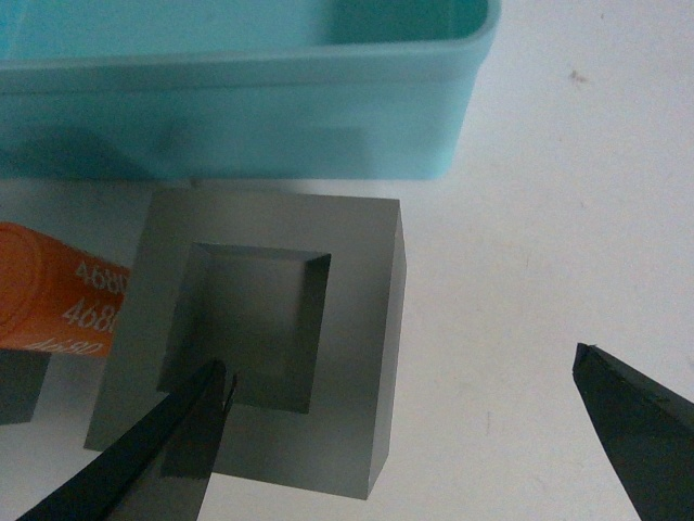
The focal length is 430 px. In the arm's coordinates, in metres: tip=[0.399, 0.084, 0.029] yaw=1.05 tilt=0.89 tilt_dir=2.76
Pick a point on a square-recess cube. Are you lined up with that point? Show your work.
Square-recess cube: at (347, 327)
Going straight down, the gripper lands at: (388, 375)
Offset right in the image: about -0.012 m
Offset up in the image: about 0.014 m
Image right, in the arm's axes = (cos(yaw), sin(yaw)) = (cos(1.05), sin(1.05)) = (0.498, 0.867)
Image up, in the arm's axes = (-sin(yaw), cos(yaw)) = (-0.867, 0.498)
Move = offset right * image right + offset up * image up = -0.012 * (0.498, 0.867) + 0.014 * (-0.867, 0.498) = (-0.018, -0.003) m
Target = tip + move = (0.399, 0.084) + (-0.018, -0.003) = (0.381, 0.081) m
Length of the move = sqrt((-0.018)^2 + (-0.003)^2) = 0.018 m
Lined up (within 0.02 m)? 0.018 < 0.02, so yes
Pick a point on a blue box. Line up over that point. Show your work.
Blue box: at (240, 121)
Going straight down, the gripper lands at: (388, 375)
Offset right in the image: about -0.060 m
Offset up in the image: about 0.102 m
Image right, in the arm's axes = (cos(yaw), sin(yaw)) = (cos(1.05), sin(1.05)) = (0.498, 0.867)
Image up, in the arm's axes = (-sin(yaw), cos(yaw)) = (-0.867, 0.498)
Move = offset right * image right + offset up * image up = -0.060 * (0.498, 0.867) + 0.102 * (-0.867, 0.498) = (-0.118, -0.001) m
Target = tip + move = (0.399, 0.084) + (-0.118, -0.001) = (0.281, 0.083) m
Length of the move = sqrt((-0.118)^2 + (-0.001)^2) = 0.118 m
Lined up before the move (within 0.02 m)? 0.118 >= 0.02, so no
